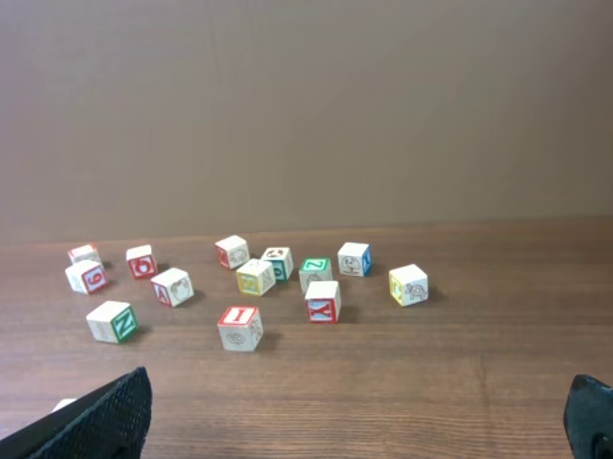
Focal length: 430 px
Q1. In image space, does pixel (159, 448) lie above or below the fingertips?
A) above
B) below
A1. B

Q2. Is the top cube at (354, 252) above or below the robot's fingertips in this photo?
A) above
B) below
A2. A

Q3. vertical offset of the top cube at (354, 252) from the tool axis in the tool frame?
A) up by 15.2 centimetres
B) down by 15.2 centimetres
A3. B

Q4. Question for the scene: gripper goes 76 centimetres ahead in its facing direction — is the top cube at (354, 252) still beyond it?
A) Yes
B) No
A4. B

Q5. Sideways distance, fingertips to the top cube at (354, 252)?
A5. left by 0.6 centimetres

